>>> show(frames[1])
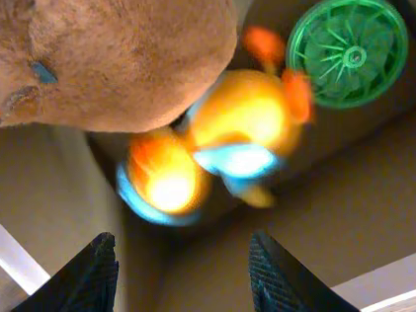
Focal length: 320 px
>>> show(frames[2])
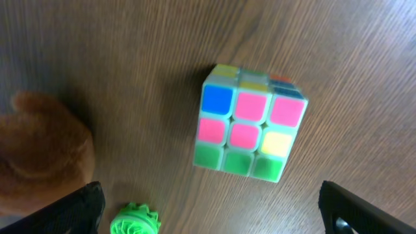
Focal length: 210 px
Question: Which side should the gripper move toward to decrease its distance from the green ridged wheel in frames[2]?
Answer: Left.

